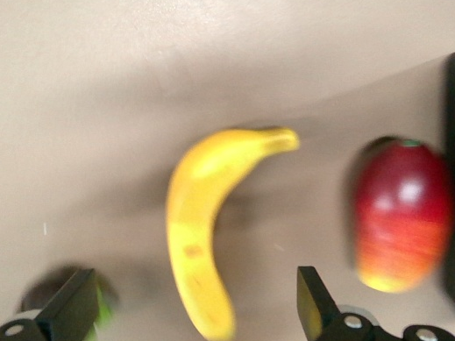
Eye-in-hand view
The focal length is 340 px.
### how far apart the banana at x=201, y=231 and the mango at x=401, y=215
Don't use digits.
five inches

